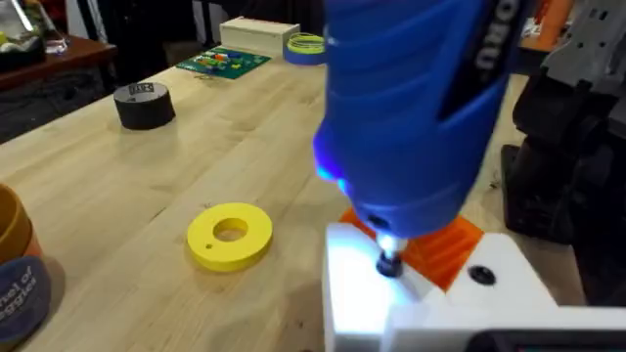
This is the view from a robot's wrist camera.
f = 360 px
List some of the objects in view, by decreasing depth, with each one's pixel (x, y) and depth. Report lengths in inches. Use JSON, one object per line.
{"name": "white box", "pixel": [270, 37], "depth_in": 36.2}
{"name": "blue tape roll", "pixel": [291, 57], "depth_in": 34.5}
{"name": "green circuit board", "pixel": [228, 64], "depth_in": 33.4}
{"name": "black tape roll", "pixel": [147, 106], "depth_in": 22.5}
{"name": "yellow ring", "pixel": [211, 253], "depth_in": 14.0}

